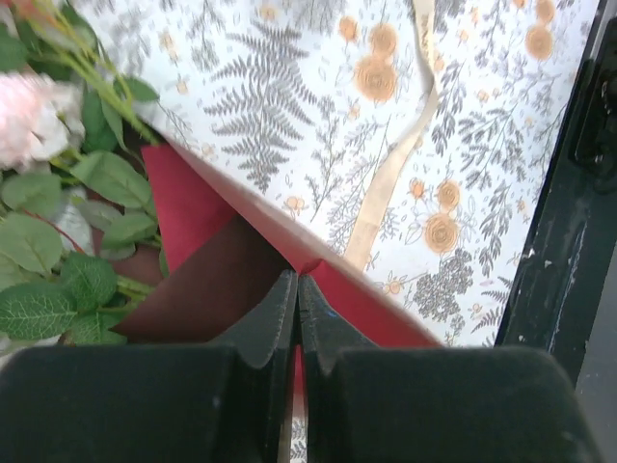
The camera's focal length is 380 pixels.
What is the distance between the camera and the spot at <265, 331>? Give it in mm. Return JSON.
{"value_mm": 87}

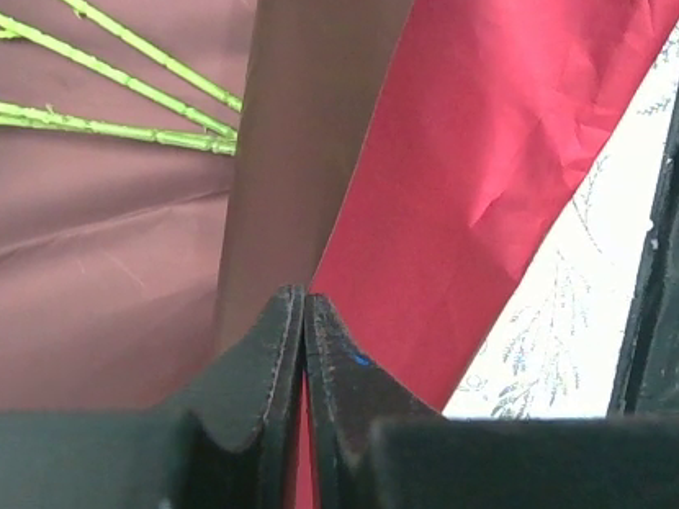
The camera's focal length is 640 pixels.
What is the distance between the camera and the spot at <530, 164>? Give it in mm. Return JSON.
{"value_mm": 276}

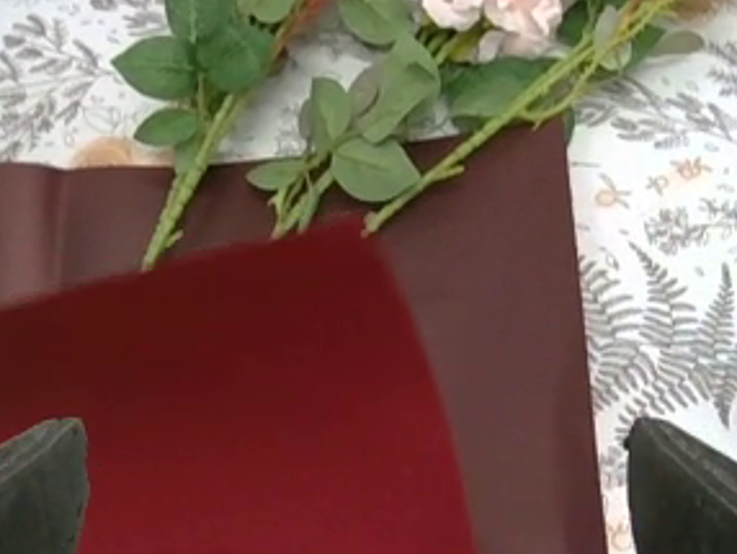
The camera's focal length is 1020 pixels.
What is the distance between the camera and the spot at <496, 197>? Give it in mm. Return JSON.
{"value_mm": 493}

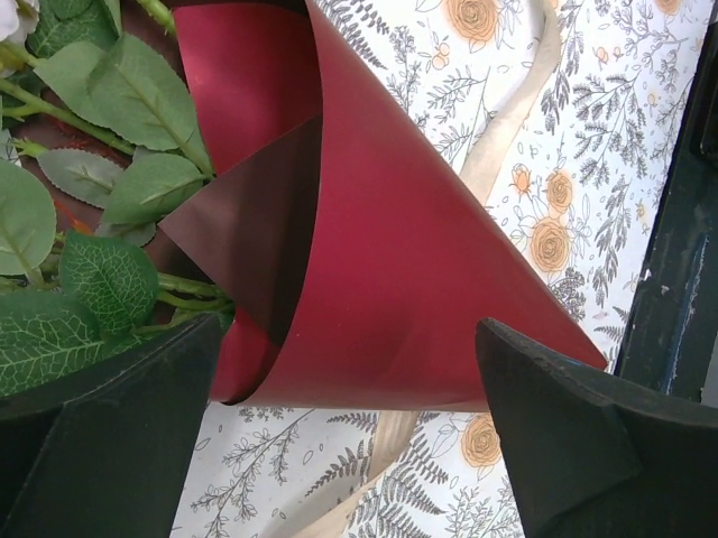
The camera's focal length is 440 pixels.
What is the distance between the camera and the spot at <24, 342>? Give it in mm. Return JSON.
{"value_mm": 138}

